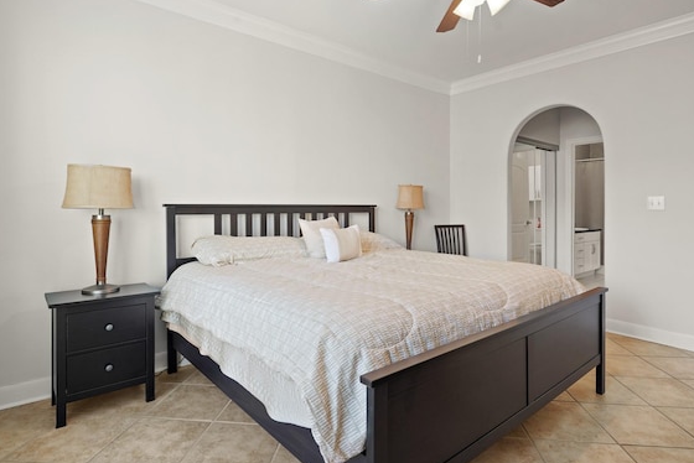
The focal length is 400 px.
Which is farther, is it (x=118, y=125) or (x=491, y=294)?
(x=118, y=125)

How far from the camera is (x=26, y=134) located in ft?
7.78

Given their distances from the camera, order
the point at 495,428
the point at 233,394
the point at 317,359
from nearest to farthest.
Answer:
1. the point at 317,359
2. the point at 495,428
3. the point at 233,394

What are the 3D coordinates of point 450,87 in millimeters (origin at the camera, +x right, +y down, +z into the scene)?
(1285, -1797, 4933)

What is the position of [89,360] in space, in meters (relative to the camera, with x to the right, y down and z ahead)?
(-1.39, 0.70, 2.20)

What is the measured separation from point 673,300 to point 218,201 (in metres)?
3.83

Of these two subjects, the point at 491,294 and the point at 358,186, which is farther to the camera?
the point at 358,186

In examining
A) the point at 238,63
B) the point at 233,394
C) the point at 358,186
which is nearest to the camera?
the point at 233,394

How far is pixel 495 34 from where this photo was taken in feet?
11.4

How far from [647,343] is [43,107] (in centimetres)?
482

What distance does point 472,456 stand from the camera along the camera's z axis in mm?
1568

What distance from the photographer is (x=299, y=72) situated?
11.8 ft

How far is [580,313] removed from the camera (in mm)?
2253

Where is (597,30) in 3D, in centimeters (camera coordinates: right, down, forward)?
(216, -174, 339)

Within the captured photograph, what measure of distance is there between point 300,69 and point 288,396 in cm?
295

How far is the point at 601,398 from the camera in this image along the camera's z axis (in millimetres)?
2445

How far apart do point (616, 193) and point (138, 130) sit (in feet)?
13.3

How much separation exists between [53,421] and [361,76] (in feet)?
11.9

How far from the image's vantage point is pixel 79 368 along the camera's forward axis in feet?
7.13

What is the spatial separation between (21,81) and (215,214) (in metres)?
1.38

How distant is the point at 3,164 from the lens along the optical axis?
231cm

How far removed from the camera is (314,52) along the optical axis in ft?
12.0
